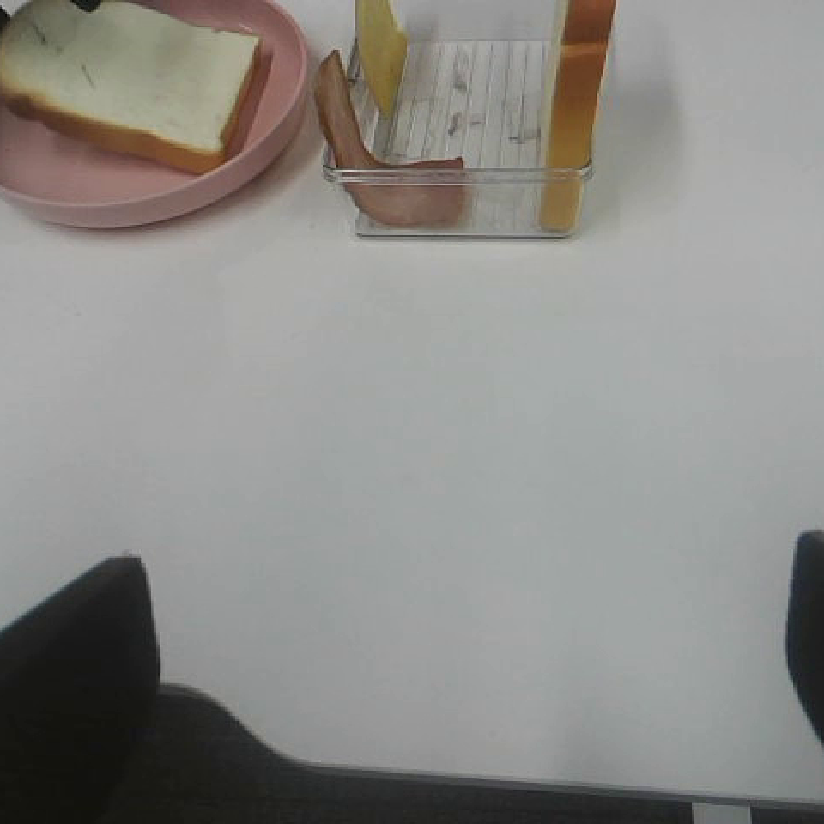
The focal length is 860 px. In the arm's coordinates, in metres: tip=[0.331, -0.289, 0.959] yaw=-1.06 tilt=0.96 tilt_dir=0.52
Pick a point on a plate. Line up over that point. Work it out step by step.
Plate: at (59, 179)
Going straight down, the gripper lands at: (454, 823)
Offset right in the picture ≈ -0.218 m
Offset up in the picture ≈ 0.325 m
Picture right, in the arm's axes = (cos(yaw), sin(yaw)) = (cos(-1.06), sin(-1.06)) = (0.489, -0.872)
Picture up, in the arm's axes = (-sin(yaw), cos(yaw)) = (0.872, 0.489)
Move = offset right × picture right + offset up × picture up = -0.218 × (0.489, -0.872) + 0.325 × (0.872, 0.489) = (0.177, 0.349) m
Target = tip + move = (0.331, -0.289) + (0.177, 0.349) = (0.508, 0.060) m
Distance to move = √(0.177² + 0.349²) = 0.391 m
Lined up already (within 0.02 m)? 0.391 ≥ 0.02, so no
